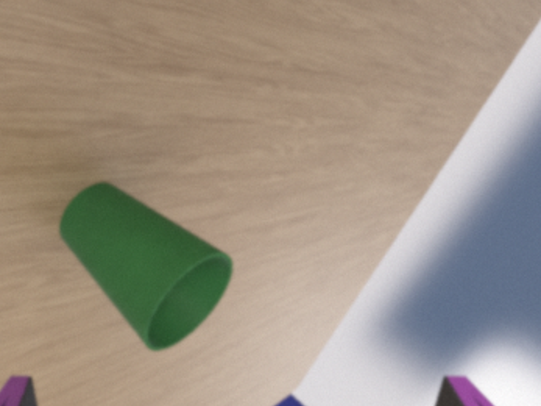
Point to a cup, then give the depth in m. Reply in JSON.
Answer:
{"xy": [145, 263], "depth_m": 0.333}

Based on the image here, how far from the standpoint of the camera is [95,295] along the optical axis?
465 millimetres

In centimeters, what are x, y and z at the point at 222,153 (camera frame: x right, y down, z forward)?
(-4.6, -4.4, 50.5)

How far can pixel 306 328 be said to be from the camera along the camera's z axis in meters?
1.16

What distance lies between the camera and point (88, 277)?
17.33 inches

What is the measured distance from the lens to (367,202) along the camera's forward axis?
0.96 meters

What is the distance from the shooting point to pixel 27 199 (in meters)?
0.34

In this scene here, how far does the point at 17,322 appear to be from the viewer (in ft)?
1.30

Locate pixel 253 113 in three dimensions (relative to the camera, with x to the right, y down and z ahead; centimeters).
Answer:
(-1.8, -8.1, 51.0)

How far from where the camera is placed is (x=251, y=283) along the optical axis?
0.75m

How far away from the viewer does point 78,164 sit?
363mm
